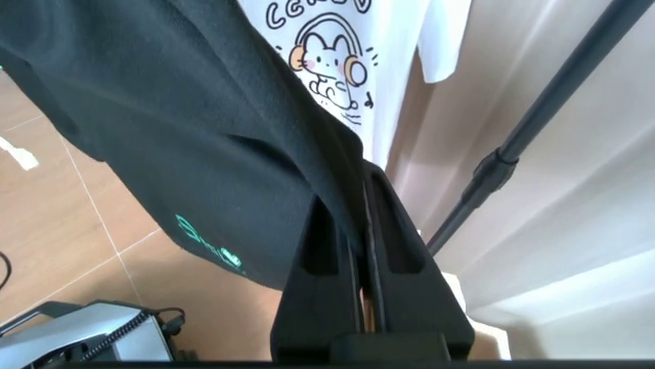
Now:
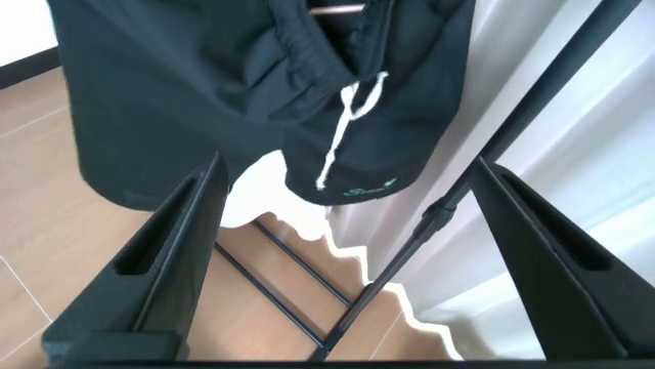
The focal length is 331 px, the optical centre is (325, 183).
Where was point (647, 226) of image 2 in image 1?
out of view
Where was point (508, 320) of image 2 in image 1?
[582, 334]
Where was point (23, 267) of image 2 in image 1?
[104, 203]
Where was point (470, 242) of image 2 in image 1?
[543, 232]
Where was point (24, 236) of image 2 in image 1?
[107, 177]
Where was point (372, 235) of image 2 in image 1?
[429, 217]
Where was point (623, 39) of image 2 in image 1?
out of view
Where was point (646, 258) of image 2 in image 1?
out of view
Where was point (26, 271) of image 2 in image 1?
[106, 207]
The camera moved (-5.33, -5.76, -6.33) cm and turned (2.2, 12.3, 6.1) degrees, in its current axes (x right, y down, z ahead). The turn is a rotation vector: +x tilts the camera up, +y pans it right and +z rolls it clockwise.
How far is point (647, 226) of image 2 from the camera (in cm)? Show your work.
In image 1: out of view, so can't triangulate
Depth by eye ≈ 47.6 cm
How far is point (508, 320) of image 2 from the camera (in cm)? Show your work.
In image 1: (582, 334)
Lens distortion: small
Corrected for the turn = (582, 334) rotated by (-2.2, -12.3, -6.1) degrees = (499, 307)
Disparity in y = 307 - 320 = -13 px
Pixels from centre = 307 - 183 = 124 px
Depth = (focal length × move down - pixels from centre × move ahead) / disparity = (331 × (-5.76) - 124 × (-6.33)) / (-13) = (-1906.56 - (-784.92)) / (-13) = -1121.64 / (-13) = 86.3 cm
